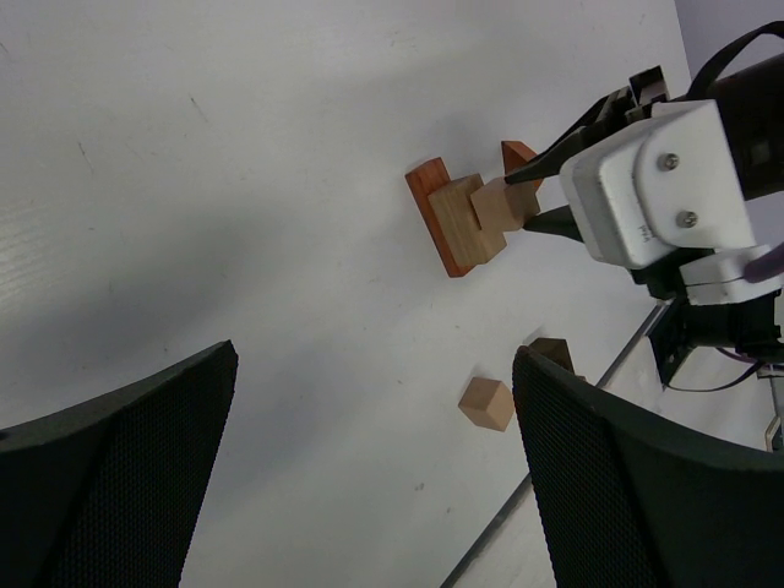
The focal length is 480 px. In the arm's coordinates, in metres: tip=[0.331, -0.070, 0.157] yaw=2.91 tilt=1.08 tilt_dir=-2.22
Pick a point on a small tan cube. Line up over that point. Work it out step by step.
Small tan cube: pixel (496, 206)
Going straight down, the gripper lands at: (219, 339)
Error right in the image ≈ 0.157 m
Error up in the image ≈ 0.088 m
Image right, in the arm's axes = (cos(yaw), sin(yaw)) = (cos(2.91), sin(2.91)) = (-0.973, 0.230)
Image up, in the arm's axes = (-sin(yaw), cos(yaw)) = (-0.230, -0.973)
Move = error right · image right + error up · image up = 0.157 · (-0.973, 0.230) + 0.088 · (-0.230, -0.973) = (-0.173, -0.050) m
Target = tip + move = (0.331, -0.070) + (-0.173, -0.050) = (0.158, -0.120) m
Length of the move = √((-0.173)² + (-0.050)²) = 0.180 m
Lined up before the move (within 0.02 m)? 0.180 ≥ 0.02, so no
